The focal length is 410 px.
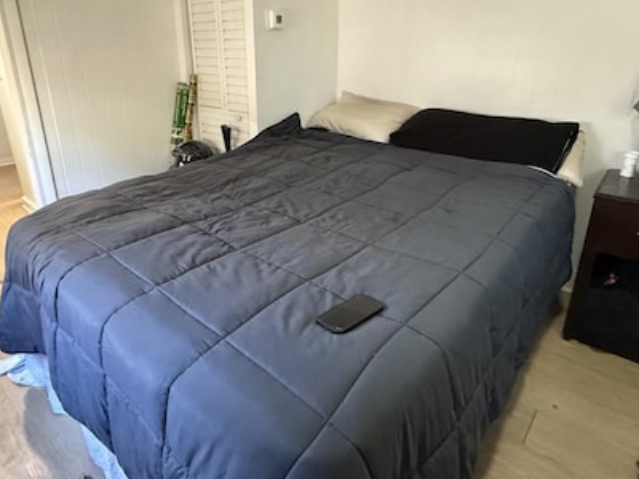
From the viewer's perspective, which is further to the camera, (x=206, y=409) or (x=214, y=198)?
(x=214, y=198)

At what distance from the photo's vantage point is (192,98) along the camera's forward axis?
2828mm

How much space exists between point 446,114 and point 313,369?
1915mm

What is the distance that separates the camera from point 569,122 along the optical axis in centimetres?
204

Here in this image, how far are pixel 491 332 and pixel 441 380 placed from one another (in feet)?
0.97

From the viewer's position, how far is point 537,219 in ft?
4.92

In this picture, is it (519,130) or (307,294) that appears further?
(519,130)

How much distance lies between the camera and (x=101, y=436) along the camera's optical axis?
1.09 m

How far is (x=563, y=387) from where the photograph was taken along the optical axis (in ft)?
5.67

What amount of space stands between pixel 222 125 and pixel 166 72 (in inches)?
22.7

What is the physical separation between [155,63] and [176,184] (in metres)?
1.49

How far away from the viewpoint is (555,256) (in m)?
1.67

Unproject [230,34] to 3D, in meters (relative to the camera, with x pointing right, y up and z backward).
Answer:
(-0.56, 1.30, -2.42)

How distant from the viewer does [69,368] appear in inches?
43.5

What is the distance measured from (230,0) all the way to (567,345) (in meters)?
2.54

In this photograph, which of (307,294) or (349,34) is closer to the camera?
(307,294)

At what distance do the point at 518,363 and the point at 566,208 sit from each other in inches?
29.3

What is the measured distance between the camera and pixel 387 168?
1.94m

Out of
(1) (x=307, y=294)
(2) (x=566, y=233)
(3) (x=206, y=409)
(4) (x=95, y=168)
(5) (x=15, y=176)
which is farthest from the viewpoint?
(5) (x=15, y=176)

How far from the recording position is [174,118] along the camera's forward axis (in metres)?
2.92

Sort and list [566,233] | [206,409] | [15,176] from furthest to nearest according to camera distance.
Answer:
[15,176] → [566,233] → [206,409]

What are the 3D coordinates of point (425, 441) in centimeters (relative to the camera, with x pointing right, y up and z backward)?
(21, -39, -88)

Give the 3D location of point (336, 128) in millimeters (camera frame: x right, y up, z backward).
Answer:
(102, 719, -2543)
